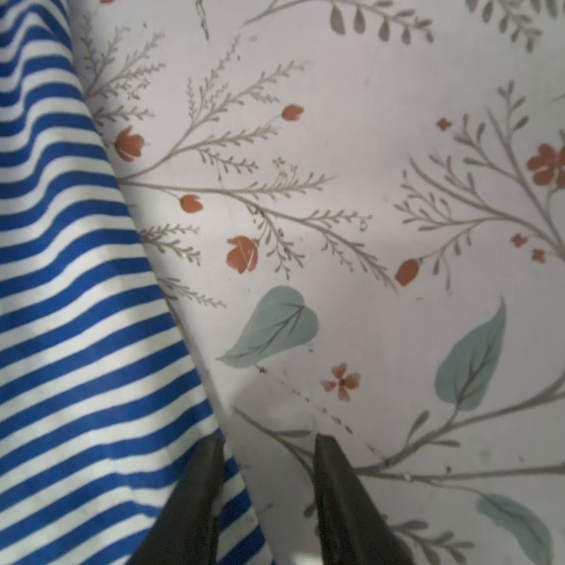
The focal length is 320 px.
The three-part move needed to put the fingertips on the striped cloth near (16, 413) is 79 mm left, 6 mm up and 10 mm forward.
